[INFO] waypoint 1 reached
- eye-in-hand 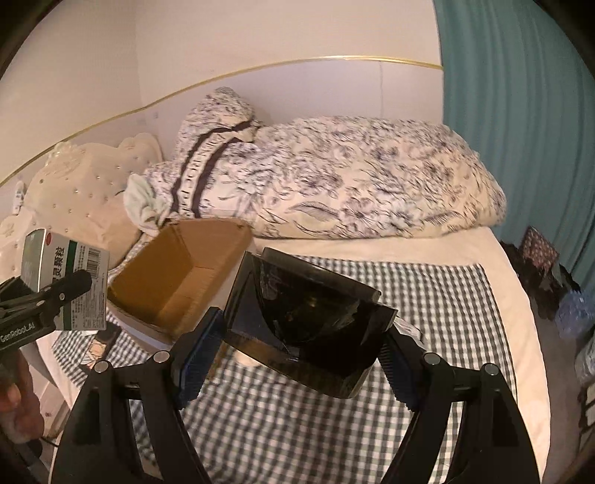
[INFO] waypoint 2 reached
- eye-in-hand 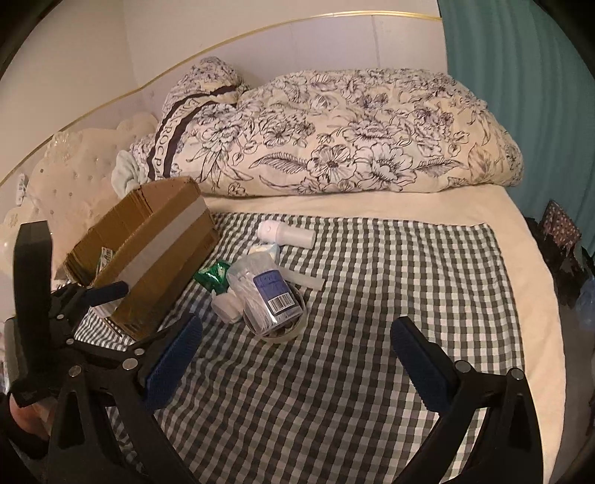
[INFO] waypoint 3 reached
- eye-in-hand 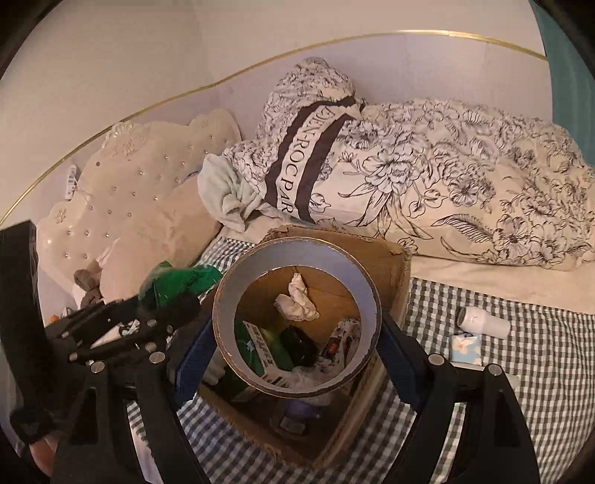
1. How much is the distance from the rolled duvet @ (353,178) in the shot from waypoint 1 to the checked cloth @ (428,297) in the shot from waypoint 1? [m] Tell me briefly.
My estimate is 0.361 m.
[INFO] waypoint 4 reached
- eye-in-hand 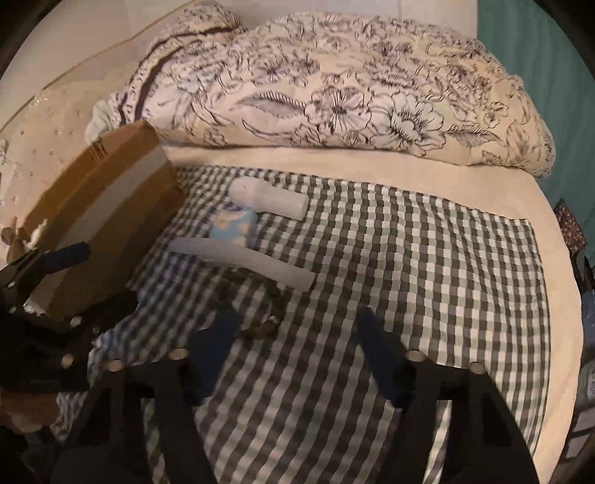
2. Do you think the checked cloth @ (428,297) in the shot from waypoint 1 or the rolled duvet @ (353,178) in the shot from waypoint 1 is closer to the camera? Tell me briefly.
I'd say the checked cloth.
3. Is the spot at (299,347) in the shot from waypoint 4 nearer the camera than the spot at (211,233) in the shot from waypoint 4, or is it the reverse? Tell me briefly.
Looks like the spot at (299,347) in the shot from waypoint 4.
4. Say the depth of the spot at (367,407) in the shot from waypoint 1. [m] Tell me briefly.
It's about 0.272 m away.
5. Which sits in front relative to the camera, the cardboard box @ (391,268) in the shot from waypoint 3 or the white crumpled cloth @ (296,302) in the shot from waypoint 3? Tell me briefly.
Closer: the cardboard box
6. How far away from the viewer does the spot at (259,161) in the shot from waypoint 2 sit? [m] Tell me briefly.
Maybe 0.488 m.
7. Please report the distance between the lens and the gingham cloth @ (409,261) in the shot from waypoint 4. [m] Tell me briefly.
Roughly 0.217 m from the viewpoint.
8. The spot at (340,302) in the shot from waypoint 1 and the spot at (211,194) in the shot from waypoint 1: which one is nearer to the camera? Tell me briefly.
the spot at (340,302) in the shot from waypoint 1
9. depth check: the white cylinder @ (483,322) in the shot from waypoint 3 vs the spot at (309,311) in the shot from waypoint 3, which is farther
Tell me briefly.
The spot at (309,311) in the shot from waypoint 3 sits farther back.
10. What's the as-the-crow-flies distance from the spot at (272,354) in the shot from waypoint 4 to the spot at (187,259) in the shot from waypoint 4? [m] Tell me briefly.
About 0.160 m, straight-line.
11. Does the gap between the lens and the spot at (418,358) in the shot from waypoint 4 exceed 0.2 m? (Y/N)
N
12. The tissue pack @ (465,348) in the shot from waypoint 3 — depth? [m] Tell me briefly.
Estimated at 0.253 m.
